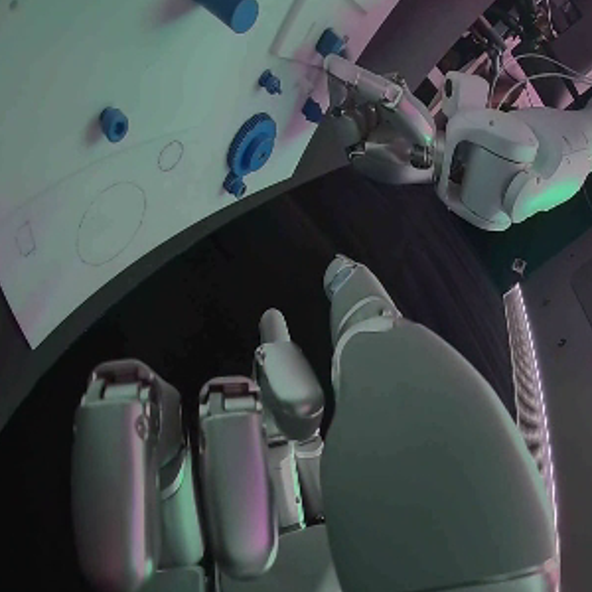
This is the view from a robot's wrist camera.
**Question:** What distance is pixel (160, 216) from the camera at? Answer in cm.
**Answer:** 23.8

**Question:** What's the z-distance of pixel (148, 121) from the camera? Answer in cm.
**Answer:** 14.9

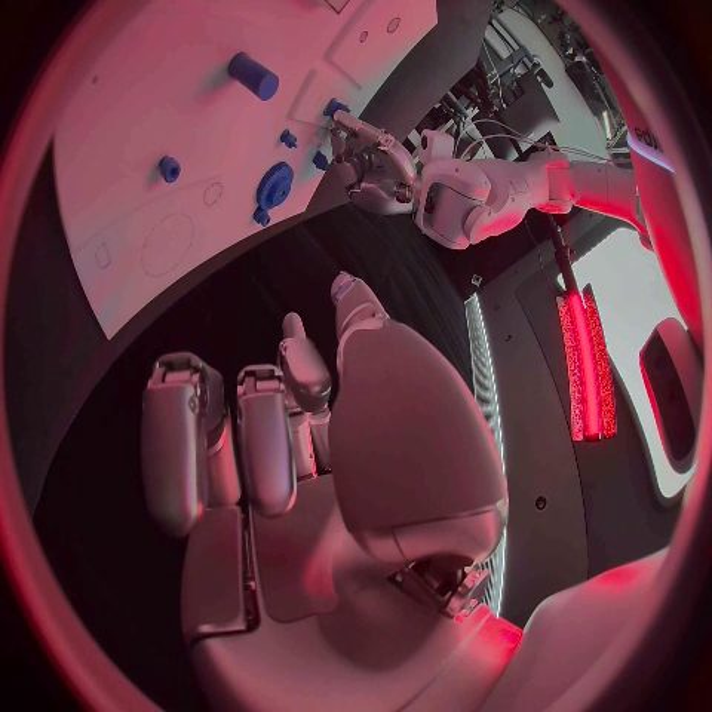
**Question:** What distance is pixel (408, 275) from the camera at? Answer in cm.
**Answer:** 154.7

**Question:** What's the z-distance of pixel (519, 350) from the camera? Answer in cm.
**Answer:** 143.3

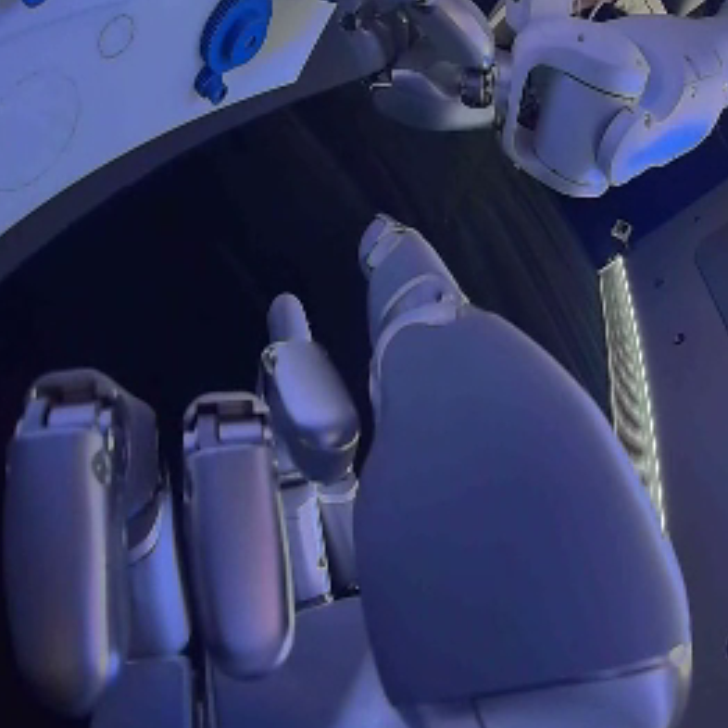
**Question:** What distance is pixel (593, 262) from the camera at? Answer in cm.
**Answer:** 238.1

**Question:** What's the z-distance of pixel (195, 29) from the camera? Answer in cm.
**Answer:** 20.1

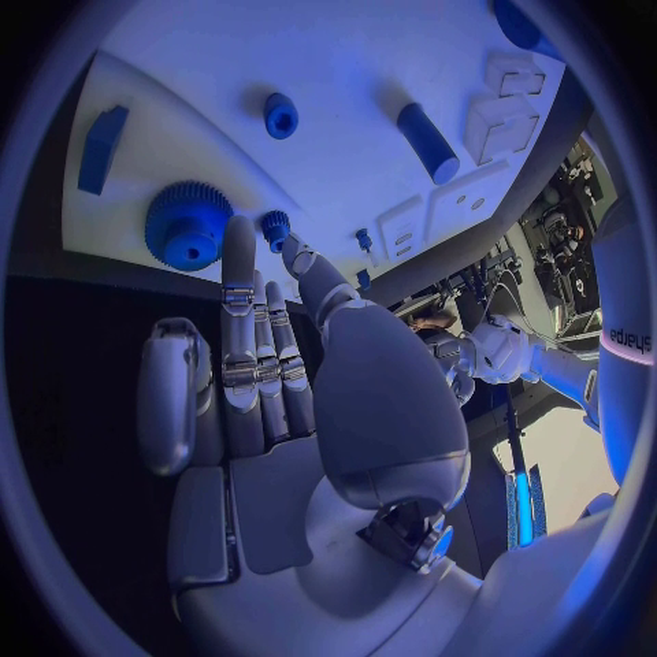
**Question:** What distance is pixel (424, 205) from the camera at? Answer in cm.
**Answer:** 17.1

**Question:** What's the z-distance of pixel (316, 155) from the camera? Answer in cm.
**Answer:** 8.4

